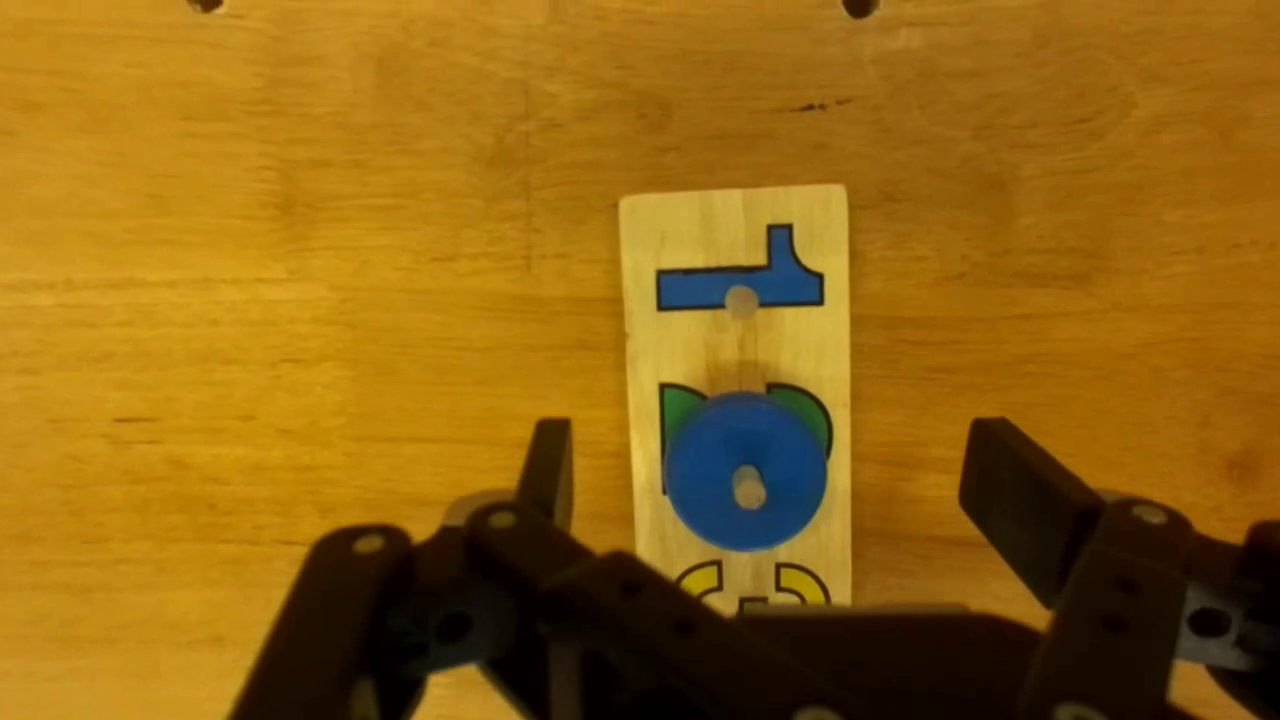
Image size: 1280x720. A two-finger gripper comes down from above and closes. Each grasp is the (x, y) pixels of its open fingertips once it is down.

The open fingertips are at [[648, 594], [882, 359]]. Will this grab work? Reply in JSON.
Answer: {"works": true}

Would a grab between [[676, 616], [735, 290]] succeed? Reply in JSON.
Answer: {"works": true}

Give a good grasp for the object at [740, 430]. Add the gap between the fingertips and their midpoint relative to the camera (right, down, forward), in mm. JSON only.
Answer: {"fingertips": [[625, 479], [867, 451]], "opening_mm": 60, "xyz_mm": [25, 25, 181]}

